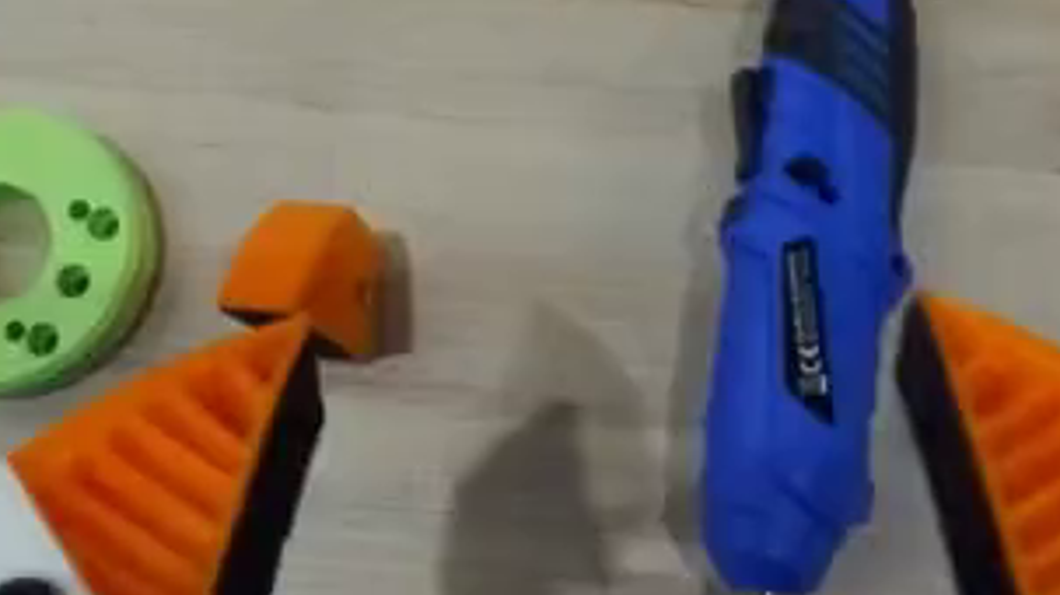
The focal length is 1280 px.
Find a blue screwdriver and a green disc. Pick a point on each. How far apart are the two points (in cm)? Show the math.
Blue screwdriver: pixel (827, 92), depth: about 37.2 cm
Green disc: pixel (26, 341), depth: about 37.9 cm
Gap in the image plane: about 24.7 cm
Depth gap = 37.9 - 37.2 = 0.7 cm
Distance = sqrt(gap in the image plane^2 + depth gap^2) = sqrt(24.7^2 + 0.7^2) = 24.7 cm
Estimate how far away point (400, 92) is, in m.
0.415
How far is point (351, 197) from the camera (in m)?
0.407
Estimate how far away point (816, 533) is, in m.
0.343
